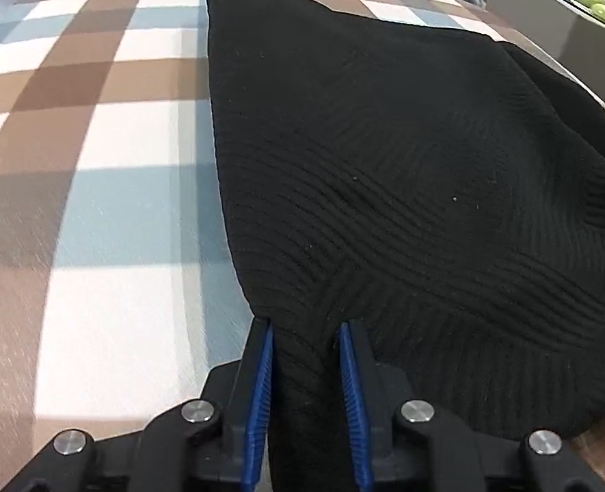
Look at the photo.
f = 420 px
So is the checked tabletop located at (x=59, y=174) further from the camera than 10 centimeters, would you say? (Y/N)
Y.
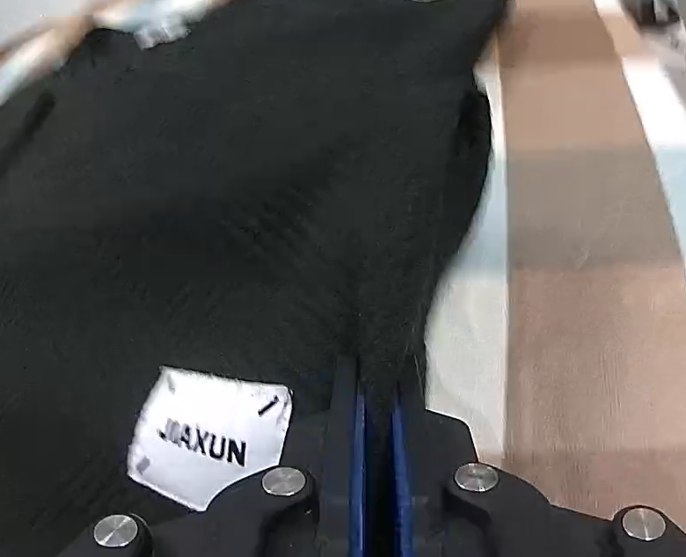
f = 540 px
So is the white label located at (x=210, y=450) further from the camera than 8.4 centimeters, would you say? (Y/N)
Y.
